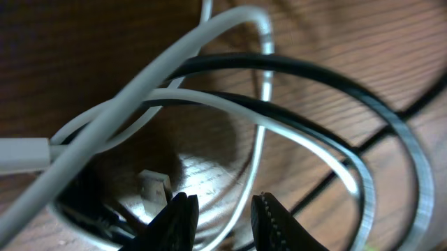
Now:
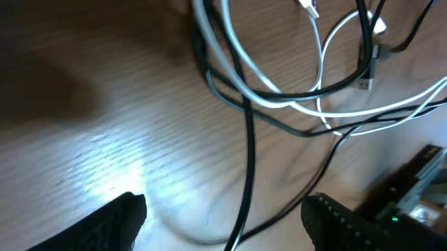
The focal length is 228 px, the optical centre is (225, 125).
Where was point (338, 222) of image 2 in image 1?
on the gripper
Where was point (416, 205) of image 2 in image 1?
out of view
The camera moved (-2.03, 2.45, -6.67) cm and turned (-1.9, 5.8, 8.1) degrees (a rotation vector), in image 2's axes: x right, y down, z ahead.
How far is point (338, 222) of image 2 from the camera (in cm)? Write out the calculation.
Match in image 1: it moves with the camera, so can't triangulate
Depth by eye ≈ 7.5 cm
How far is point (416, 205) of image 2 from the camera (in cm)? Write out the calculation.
Match in image 1: out of view, so can't triangulate
Depth by eye ≈ 39.3 cm
